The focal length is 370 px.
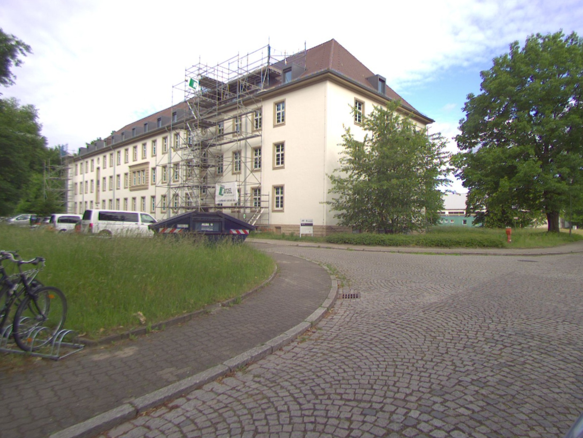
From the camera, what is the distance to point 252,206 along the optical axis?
33837mm

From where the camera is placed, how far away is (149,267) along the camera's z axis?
628 centimetres

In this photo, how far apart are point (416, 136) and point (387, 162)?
9.06 feet

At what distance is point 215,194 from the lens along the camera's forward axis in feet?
107

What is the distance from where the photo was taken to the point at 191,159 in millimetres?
41444

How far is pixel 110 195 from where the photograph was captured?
58.5m

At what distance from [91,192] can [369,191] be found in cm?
5687

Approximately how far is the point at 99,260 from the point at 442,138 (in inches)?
934

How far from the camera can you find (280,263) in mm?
12286

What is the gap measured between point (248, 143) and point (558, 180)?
25310 millimetres

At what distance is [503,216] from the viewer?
59478 mm

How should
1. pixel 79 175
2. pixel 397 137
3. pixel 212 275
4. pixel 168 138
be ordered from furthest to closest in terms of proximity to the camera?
pixel 79 175
pixel 168 138
pixel 397 137
pixel 212 275

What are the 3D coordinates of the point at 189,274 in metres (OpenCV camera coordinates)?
(-1.91, 1.00, 7.08)

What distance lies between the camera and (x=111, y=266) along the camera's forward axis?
19.4 feet

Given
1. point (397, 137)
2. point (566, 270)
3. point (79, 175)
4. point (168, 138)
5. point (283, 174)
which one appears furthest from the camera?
point (79, 175)

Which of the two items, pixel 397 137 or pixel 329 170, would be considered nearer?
pixel 397 137

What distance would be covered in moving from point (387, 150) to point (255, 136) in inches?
593

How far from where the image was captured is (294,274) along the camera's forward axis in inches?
397

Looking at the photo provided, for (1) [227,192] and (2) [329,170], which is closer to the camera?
(2) [329,170]

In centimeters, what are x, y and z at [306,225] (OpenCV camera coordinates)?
(111, 47, 2635)

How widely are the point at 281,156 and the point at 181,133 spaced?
17168 mm

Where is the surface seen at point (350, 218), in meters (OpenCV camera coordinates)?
(3.90, -0.04, 24.39)

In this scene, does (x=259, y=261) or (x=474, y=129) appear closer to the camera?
(x=259, y=261)
